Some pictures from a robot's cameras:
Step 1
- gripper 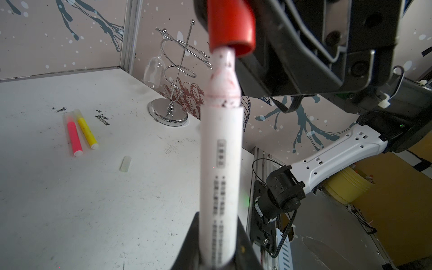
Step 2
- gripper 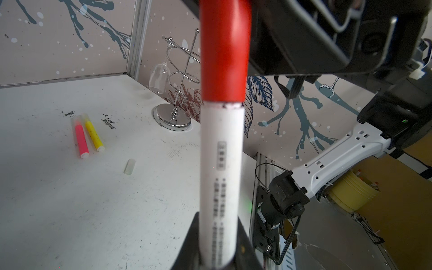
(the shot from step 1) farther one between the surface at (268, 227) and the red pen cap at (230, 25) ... surface at (268, 227)
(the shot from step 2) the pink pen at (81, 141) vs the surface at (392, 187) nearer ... pink pen at (81, 141)
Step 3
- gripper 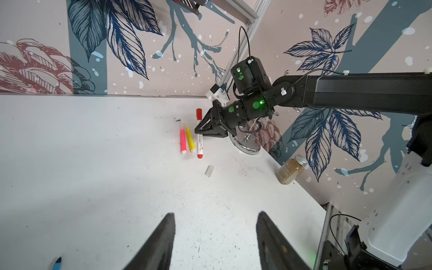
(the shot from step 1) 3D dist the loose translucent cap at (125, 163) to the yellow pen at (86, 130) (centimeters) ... 12.2
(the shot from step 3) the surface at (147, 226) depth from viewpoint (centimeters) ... 28.9
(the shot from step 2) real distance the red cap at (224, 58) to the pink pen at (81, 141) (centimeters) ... 44.2
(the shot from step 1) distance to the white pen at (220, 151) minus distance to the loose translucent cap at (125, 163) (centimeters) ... -31.8
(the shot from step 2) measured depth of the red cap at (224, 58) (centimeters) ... 4.6
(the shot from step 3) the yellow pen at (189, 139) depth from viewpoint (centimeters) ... 50.6
